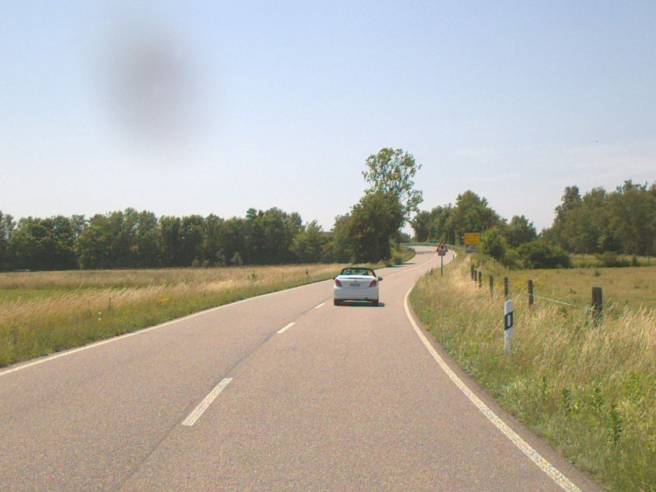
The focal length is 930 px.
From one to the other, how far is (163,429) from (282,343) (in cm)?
950

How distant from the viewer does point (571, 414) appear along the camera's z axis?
883cm

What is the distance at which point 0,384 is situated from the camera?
12002mm

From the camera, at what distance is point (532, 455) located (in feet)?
25.7

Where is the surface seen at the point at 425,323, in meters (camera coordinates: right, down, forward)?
(2.53, 1.91, 24.01)

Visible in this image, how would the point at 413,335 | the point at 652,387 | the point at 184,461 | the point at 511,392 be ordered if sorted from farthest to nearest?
the point at 413,335 → the point at 511,392 → the point at 652,387 → the point at 184,461

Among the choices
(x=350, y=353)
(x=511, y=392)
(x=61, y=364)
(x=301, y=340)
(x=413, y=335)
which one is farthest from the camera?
(x=413, y=335)

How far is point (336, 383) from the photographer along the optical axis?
12.4 meters

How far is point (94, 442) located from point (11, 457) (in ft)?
2.69

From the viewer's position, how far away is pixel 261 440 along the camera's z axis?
8308 mm

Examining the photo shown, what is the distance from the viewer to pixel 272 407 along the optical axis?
1036 cm

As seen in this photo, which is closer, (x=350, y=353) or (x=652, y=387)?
(x=652, y=387)

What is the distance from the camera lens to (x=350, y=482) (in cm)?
676

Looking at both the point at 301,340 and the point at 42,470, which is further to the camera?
the point at 301,340

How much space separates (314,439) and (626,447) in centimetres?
270

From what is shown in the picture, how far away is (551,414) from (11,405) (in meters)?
5.76

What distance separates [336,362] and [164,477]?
324 inches

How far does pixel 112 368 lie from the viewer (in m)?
13.8

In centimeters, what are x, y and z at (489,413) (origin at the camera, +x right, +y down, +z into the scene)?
(175, 173, 1007)

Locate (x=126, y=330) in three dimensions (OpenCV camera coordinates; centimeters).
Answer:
(-454, 181, 2087)

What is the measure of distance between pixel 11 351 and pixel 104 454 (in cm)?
756

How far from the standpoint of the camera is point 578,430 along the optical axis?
8.20m
